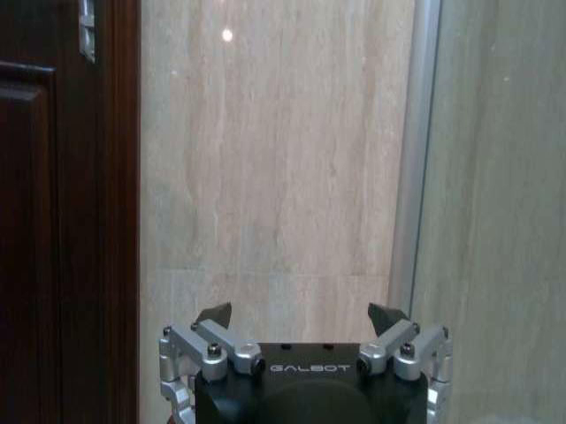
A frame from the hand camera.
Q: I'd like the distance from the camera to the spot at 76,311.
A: Its depth is about 61.3 centimeters.
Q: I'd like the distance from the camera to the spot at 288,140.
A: Its depth is about 55.5 centimeters.
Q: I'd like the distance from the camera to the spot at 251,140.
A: Its depth is about 54.3 centimeters.
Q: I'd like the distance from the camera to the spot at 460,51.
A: Its depth is about 58.9 centimeters.
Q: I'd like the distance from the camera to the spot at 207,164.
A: Its depth is about 53.4 centimeters.
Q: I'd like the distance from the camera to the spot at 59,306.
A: Its depth is about 60.8 centimeters.
